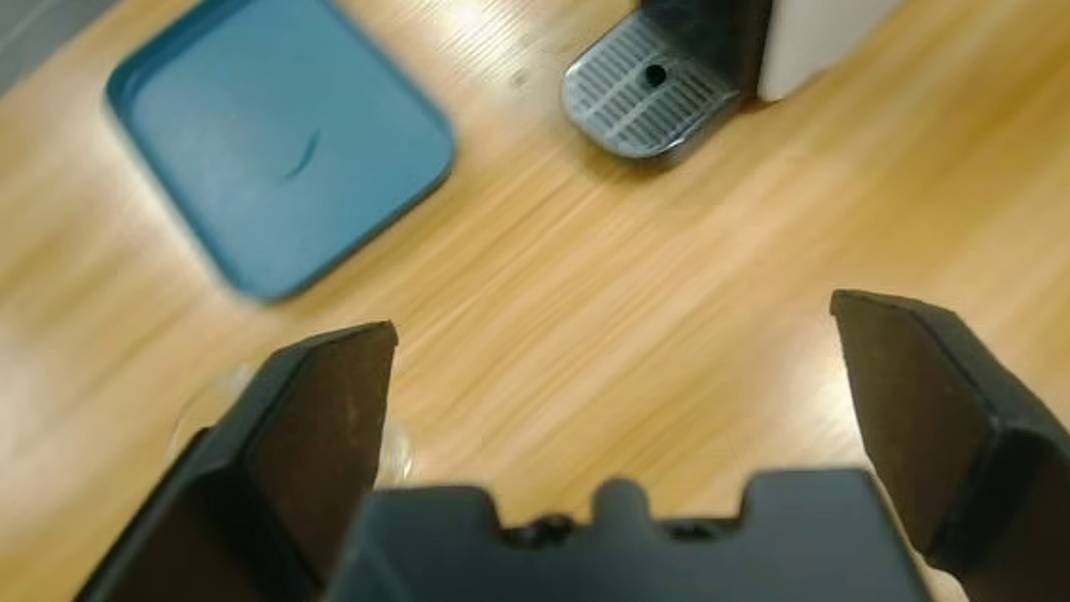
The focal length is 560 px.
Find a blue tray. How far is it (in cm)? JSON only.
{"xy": [289, 141], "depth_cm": 36.6}
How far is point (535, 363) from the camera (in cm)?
31.6
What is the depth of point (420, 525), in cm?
5.6
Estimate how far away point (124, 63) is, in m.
0.383
